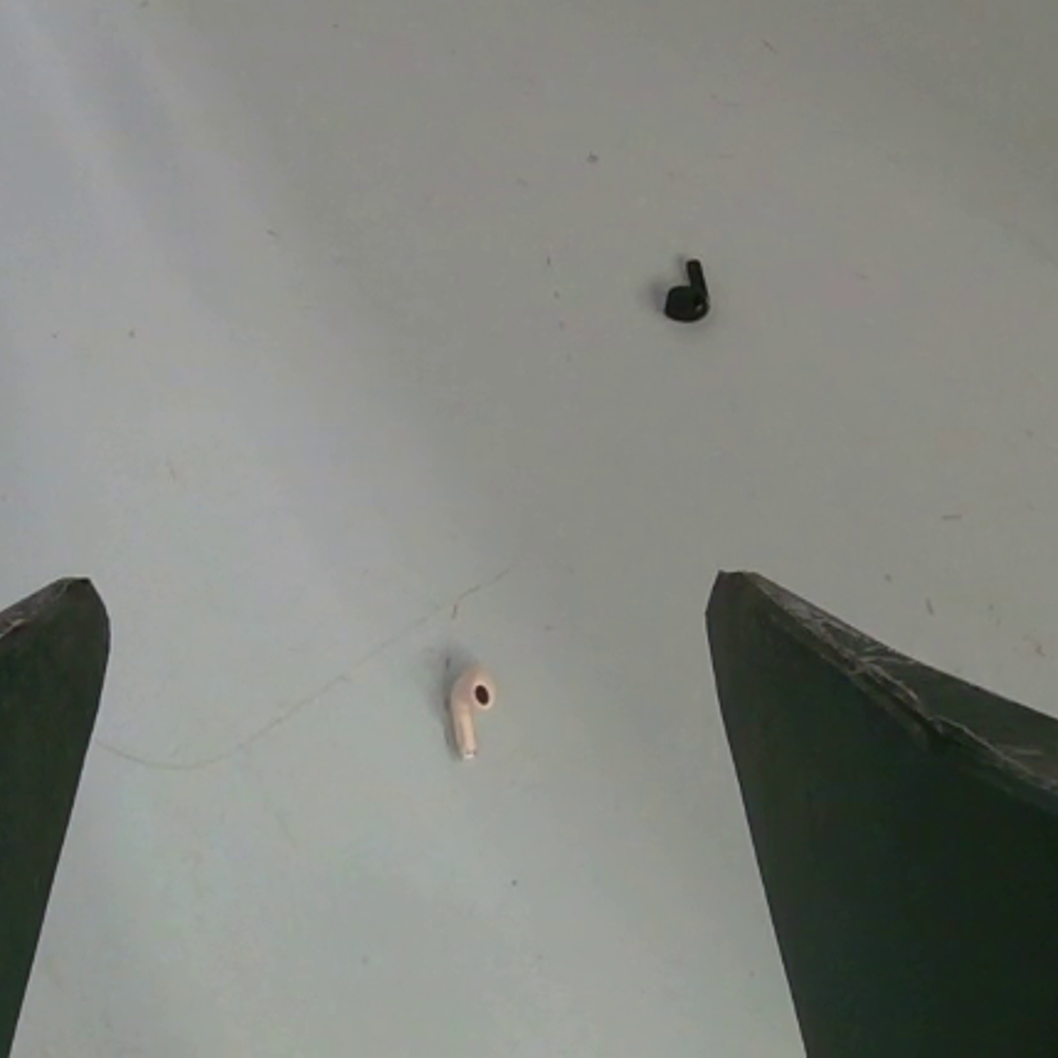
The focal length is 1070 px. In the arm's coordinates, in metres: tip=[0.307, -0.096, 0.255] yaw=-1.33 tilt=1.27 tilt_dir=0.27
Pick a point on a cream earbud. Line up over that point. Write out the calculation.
Cream earbud: pixel (474, 686)
Spot straight below the gripper: (461, 790)
Offset right in the picture ≈ 0.005 m
Offset up in the picture ≈ 0.034 m
Picture right, in the arm's axes = (cos(yaw), sin(yaw)) = (cos(-1.33), sin(-1.33)) = (0.238, -0.971)
Picture up, in the arm's axes = (-sin(yaw), cos(yaw)) = (0.971, 0.238)
Move = offset right × picture right + offset up × picture up = 0.005 × (0.238, -0.971) + 0.034 × (0.971, 0.238) = (0.034, 0.003) m
Goal = tip + move = (0.307, -0.096) + (0.034, 0.003) = (0.341, -0.093) m
Length of the move = √(0.034² + 0.003²) = 0.034 m
Lined up before moving (within 0.02 m)? 0.034 ≥ 0.02, so no
